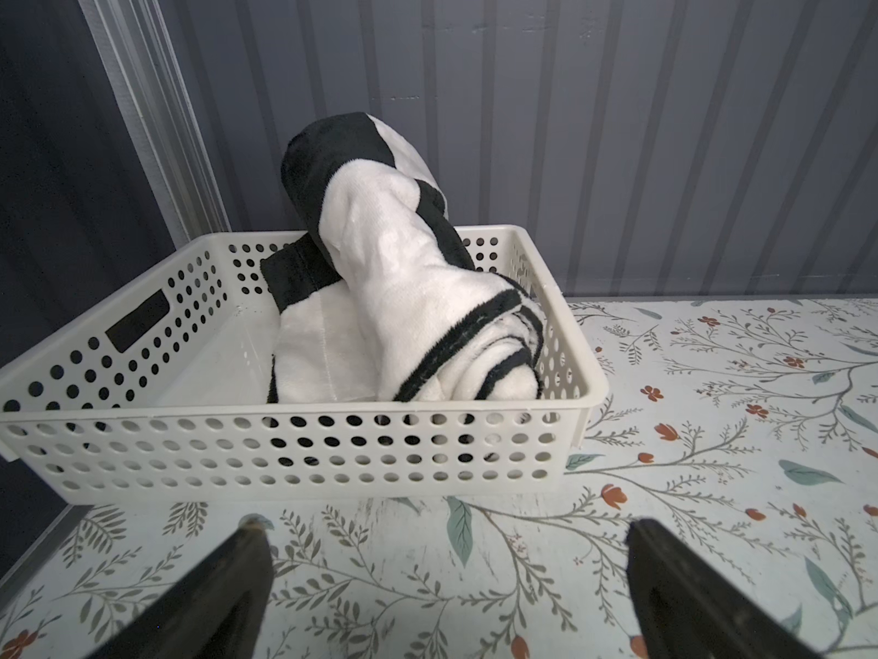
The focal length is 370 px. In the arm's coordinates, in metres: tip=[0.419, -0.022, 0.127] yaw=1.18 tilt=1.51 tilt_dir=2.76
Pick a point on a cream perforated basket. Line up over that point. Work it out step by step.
Cream perforated basket: pixel (284, 451)
Where the gripper would land: below the picture
Offset right in the picture ~ -0.090 m
Offset up in the picture ~ 0.084 m
Picture right, in the arm's axes = (cos(yaw), sin(yaw)) = (cos(1.18), sin(1.18)) = (0.381, 0.925)
Picture up, in the arm's axes = (-sin(yaw), cos(yaw)) = (-0.925, 0.381)
Move = offset right * picture right + offset up * picture up = -0.090 * (0.381, 0.925) + 0.084 * (-0.925, 0.381) = (-0.112, -0.051) m
New position = tip + move = (0.419, -0.022) + (-0.112, -0.051) = (0.307, -0.073) m
Length of the move = sqrt((-0.112)**2 + (-0.051)**2) = 0.123 m
Lined up already (within 0.02 m)? 0.123 >= 0.02, so no
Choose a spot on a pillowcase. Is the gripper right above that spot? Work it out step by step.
Pillowcase: pixel (392, 296)
Where the gripper would land: below the picture
Offset right in the picture ~ -0.025 m
Offset up in the picture ~ 0.112 m
Picture right, in the arm's axes = (cos(yaw), sin(yaw)) = (cos(1.18), sin(1.18)) = (0.381, 0.925)
Picture up, in the arm's axes = (-sin(yaw), cos(yaw)) = (-0.925, 0.381)
Move = offset right * picture right + offset up * picture up = -0.025 * (0.381, 0.925) + 0.112 * (-0.925, 0.381) = (-0.113, 0.020) m
New position = tip + move = (0.419, -0.022) + (-0.113, 0.020) = (0.306, -0.002) m
Length of the move = sqrt((-0.113)**2 + 0.020**2) = 0.115 m
Lined up (within 0.02 m)? 0.115 >= 0.02, so no
